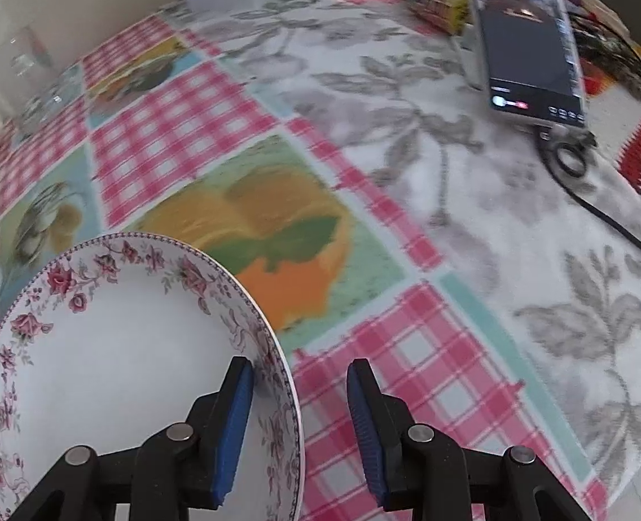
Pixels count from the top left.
In this photo, does the phone at pixel <522, 31> lie less than 400 millimeters from the point the shot was taken from?
Yes.
Say the depth of the white floral plate at pixel <122, 330>. Give it in millimetres. A rough figure will do.
142 millimeters.
What's the range from the camera to the point at <304, 224> in millimetres? A rough figure will do.
165 millimeters.
What depth does the camera see the point at <558, 164> at in millimetres? A rough figure will do.
164 millimeters.
Checking: how far is the point at <188, 209> from my camera right now in millimetres? A rough figure will do.
178 millimeters.
Can you tell how far the point at <45, 201> is from the camera in millimetres? A rough figure will do.
209 millimeters.
